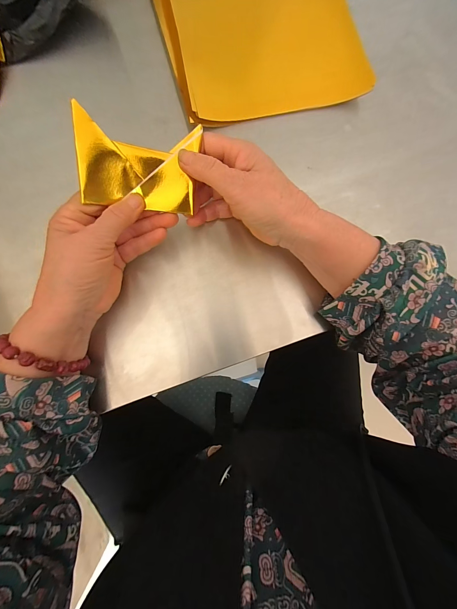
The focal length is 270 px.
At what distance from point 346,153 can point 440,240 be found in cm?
14.6

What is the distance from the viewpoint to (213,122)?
31.0 centimetres

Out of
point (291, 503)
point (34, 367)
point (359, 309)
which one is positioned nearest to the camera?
point (34, 367)

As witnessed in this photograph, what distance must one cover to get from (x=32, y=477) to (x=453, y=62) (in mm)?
633

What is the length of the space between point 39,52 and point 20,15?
0.044m

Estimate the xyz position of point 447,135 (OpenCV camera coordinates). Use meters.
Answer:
(0.261, -0.202, 0.321)

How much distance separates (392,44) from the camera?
1.113 feet

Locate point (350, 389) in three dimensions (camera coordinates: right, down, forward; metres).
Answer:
(0.206, 0.143, 0.454)

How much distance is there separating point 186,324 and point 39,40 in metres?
0.392

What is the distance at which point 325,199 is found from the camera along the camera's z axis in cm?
30.7

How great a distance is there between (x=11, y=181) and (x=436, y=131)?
50.5 centimetres

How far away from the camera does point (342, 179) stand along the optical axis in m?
0.312

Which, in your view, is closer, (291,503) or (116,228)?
(116,228)

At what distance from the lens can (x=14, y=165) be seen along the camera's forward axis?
12.41 inches

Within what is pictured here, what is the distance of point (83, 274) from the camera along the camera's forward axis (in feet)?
0.699

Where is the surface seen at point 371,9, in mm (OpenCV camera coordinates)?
(186, -383, 349)

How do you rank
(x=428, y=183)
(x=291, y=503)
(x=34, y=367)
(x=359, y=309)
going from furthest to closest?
(x=291, y=503) > (x=428, y=183) > (x=359, y=309) > (x=34, y=367)

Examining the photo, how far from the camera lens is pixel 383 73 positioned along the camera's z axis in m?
0.333

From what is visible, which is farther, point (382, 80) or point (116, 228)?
point (382, 80)

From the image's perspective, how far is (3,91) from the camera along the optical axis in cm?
32.1

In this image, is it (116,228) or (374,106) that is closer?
(116,228)

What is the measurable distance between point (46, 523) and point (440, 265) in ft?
1.318

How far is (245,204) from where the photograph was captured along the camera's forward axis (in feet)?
0.738
